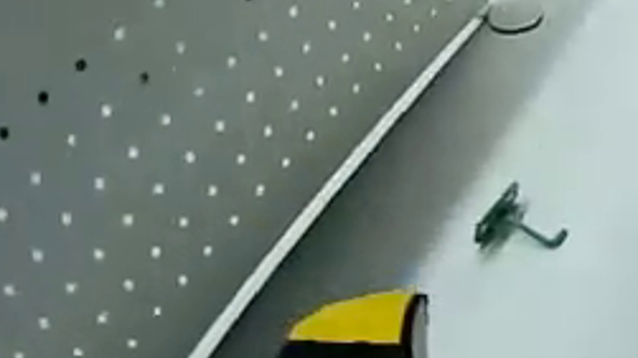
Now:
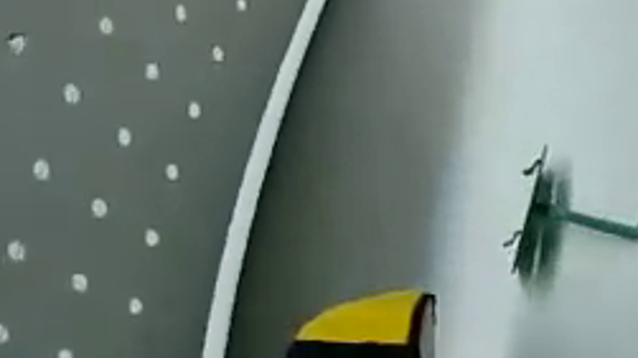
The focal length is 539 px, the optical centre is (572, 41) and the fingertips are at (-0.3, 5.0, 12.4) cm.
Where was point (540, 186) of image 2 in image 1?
[507, 202]
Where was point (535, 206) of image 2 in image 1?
[499, 208]
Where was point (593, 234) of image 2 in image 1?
[527, 238]
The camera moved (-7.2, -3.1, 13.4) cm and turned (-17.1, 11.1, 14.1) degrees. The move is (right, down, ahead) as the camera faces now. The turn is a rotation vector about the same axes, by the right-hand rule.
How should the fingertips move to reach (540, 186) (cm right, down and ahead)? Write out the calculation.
In image 1: (507, 202)
Lens distortion: small
With the camera's turn undone = (507, 202) rotated by (17.1, -11.1, -14.1) degrees = (425, 64)
Parallax in y = 64 - 186 = -122 px
Pixels from centre = 64 - 41 = 23 px
Depth = (focal length * move down - pixels from centre * move ahead) / parallax = (539 * (-3.1) - 23 * 13.4) / (-122) = (-1670.9 - 308.2) / (-122) = -1979.1 / (-122) = 16.2 cm
Right of the camera = (x - centre x) * depth / focal length = (540 - 572) * 16.2 / 539 = -1.0 cm
Down from the camera = (y - centre y) * depth / focal length = (186 - 41) * 16.2 / 539 = 4.4 cm
From the fingertips = (right, down, depth) - fingertips = (-1.0, 4.4, 16.2) - (-0.3, 5.0, 12.4) = (-0.7, -0.6, 3.8) cm
Would the fingertips close on that exact spot? no
